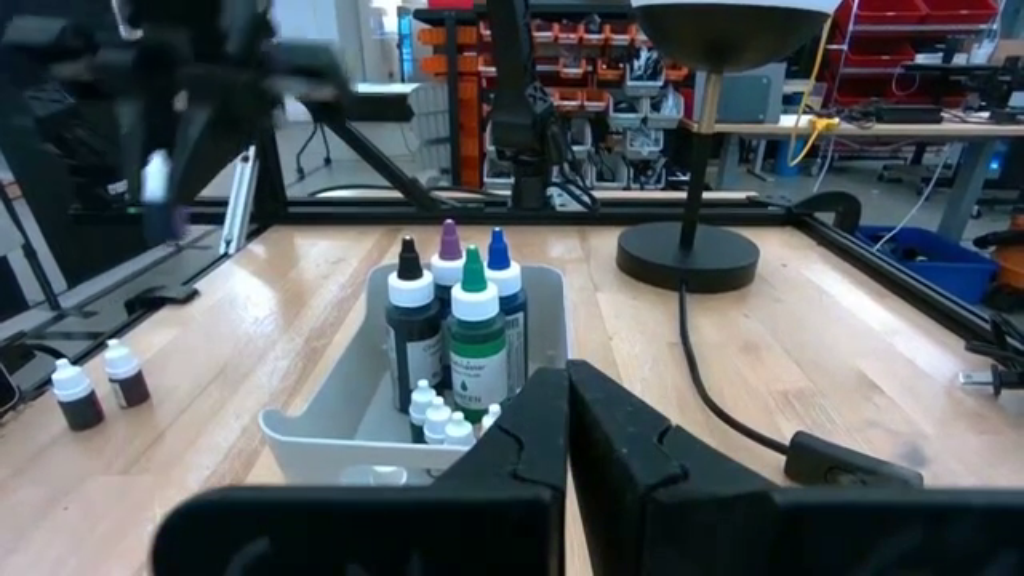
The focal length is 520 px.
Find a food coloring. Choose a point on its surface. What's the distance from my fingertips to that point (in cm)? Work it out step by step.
Where the fingertips would meet: at (567, 379), depth: about 10.9 cm
Food coloring: at (456, 327), depth: about 29.9 cm
Forward = object depth - fingertip depth = 29.9 - 10.9 = 19.0 cm
Right of the fingertips: about -4.5 cm
Down from the fingertips: about 0.2 cm
Total distance = sqrt(forward^2 + right^2 + down^2) = sqrt(19.0^2 + (-4.5)^2 + 0.2^2) = 19.5 cm
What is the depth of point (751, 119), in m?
2.090
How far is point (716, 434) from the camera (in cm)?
33.7
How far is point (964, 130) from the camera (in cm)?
216.0
